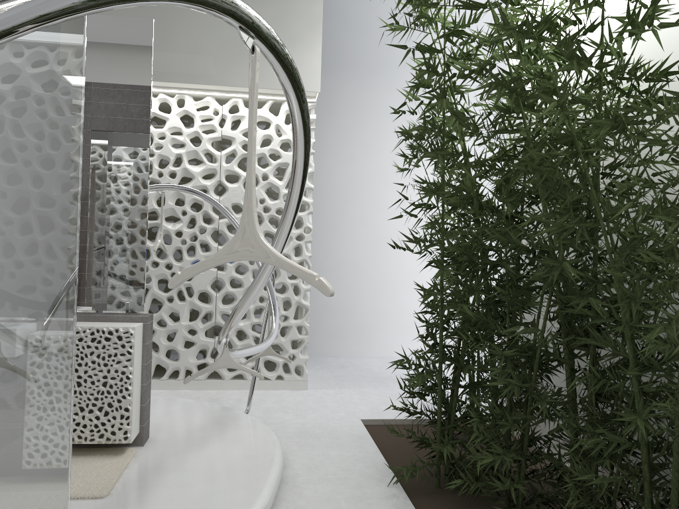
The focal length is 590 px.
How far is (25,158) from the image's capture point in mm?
1802

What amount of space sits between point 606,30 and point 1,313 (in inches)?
152

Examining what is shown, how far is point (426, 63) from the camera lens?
3158mm

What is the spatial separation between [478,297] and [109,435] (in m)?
2.39

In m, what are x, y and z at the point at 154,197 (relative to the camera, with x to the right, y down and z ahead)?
(-1.94, -0.60, 6.15)

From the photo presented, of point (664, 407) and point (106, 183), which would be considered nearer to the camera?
point (664, 407)

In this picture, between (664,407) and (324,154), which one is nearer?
(664,407)

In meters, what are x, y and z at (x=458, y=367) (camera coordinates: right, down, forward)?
(0.78, 0.74, 3.83)

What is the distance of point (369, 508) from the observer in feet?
11.0

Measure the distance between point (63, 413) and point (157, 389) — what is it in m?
4.07

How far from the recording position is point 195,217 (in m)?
6.21

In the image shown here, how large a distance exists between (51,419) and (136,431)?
1.75 m

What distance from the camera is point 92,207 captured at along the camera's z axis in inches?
154

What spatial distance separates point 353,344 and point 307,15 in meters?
4.67

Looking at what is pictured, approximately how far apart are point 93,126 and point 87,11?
3.25m

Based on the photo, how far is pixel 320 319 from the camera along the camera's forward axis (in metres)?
8.65

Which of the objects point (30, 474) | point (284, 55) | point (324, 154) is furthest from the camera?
point (324, 154)

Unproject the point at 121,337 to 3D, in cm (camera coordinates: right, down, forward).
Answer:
(-142, 54, 382)

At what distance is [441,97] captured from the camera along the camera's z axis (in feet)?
10.3

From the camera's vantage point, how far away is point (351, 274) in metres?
8.71

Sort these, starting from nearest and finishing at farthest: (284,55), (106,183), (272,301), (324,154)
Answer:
(284,55) → (106,183) → (272,301) → (324,154)

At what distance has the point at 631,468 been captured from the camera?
2.56 metres
